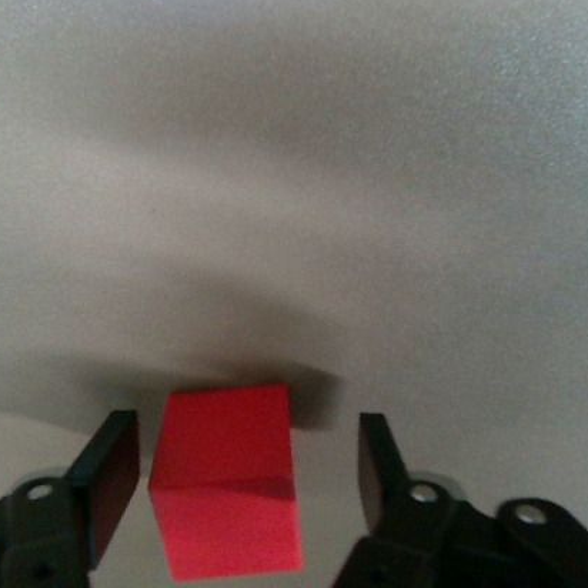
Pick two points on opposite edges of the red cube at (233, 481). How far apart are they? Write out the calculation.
True span ≈ 3.3 cm
Edge pixels: (148, 489), (293, 477)
Apparent span = sqrt((293 - 148)^2 + (489 - 477)^2) = 145 px
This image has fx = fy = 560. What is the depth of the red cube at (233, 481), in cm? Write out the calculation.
Distance from the camera = focal length * true span / apparent span = 560 * 3.3 / 145 = 12.7 cm
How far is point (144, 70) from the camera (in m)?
0.12
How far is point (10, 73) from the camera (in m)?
0.12
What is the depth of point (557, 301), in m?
0.15
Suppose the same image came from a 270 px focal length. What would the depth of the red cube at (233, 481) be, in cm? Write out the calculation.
Distance from the camera = focal length * true span / apparent span = 270 * 3.3 / 145 = 6.1 cm
